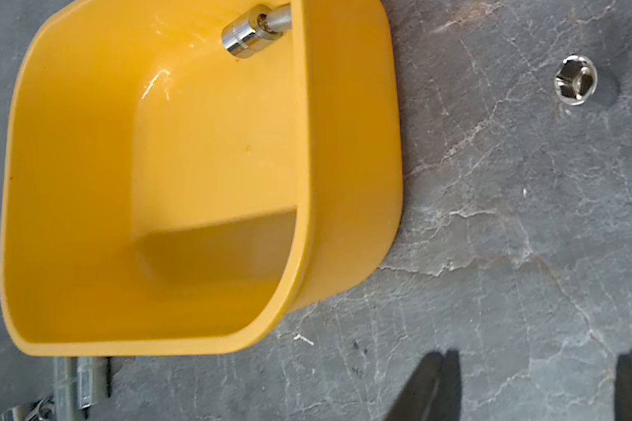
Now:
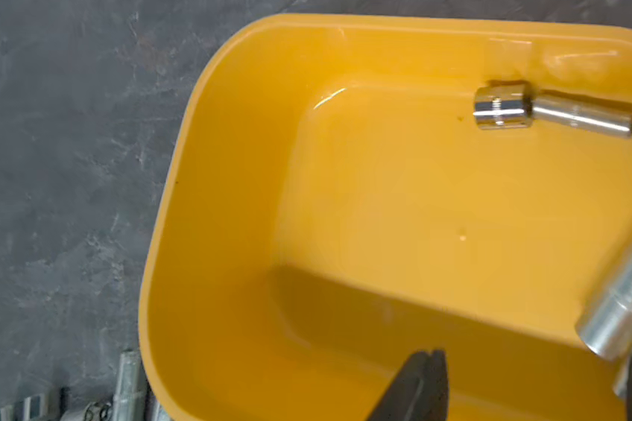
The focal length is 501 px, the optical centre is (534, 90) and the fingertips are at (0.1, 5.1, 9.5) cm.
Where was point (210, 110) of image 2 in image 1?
[32, 115]
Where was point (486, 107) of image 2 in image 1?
[230, 37]
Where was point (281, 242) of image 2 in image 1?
[139, 216]
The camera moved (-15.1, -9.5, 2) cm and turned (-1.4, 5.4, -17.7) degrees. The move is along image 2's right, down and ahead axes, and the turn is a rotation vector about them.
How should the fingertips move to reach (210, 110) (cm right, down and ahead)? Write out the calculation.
Match in image 1: (32, 115)
Lens distortion: small
Without the rotation = (32, 115) rotated by (1.4, -5.4, 17.7) degrees = (-53, -74)
Disparity in x = -53 - 210 = -263 px
Pixels from centre = -53 - 534 = -587 px
Depth = (focal length * move right - pixels from centre * move ahead) / disparity = (501 * (-15.1) - (-587) * 2) / (-263) = (-7565.1 - (-1174)) / (-263) = -6391.1 / (-263) = 24.3 cm
Right of the camera = (x - centre x) * depth / focal length = (210 - 534) * 24.3 / 501 = -15.7 cm
Down from the camera = (y - centre y) * depth / focal length = (110 - 90) * 24.3 / 501 = 1.0 cm
From the fingertips = (right, down, depth) - fingertips = (-15.7, 1.0, 24.3) - (0.1, 5.1, 9.5) = (-15.8, -4.1, 14.8) cm
Would closing now pinch that exact spot? no
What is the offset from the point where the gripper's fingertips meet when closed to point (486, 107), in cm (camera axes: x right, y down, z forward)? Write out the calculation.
Match in image 1: (230, 37)
Lens distortion: small
Without the rotation = (230, 37) rotated by (1.4, -5.4, 17.7) degrees = (196, -83)
Disparity in x = 196 - 486 = -290 px
Pixels from centre = 196 - 534 = -338 px
Depth = (focal length * move right - pixels from centre * move ahead) / disparity = (501 * (-15.1) - (-338) * 2) / (-290) = (-7565.1 - (-676)) / (-290) = -6889.1 / (-290) = 23.8 cm
Right of the camera = (x - centre x) * depth / focal length = (486 - 534) * 23.8 / 501 = -2.3 cm
Down from the camera = (y - centre y) * depth / focal length = (107 - 90) * 23.8 / 501 = 0.8 cm
From the fingertips = (right, down, depth) - fingertips = (-2.3, 0.8, 23.8) - (0.1, 5.1, 9.5) = (-2.4, -4.3, 14.3) cm
Would closing now pinch that exact spot? no
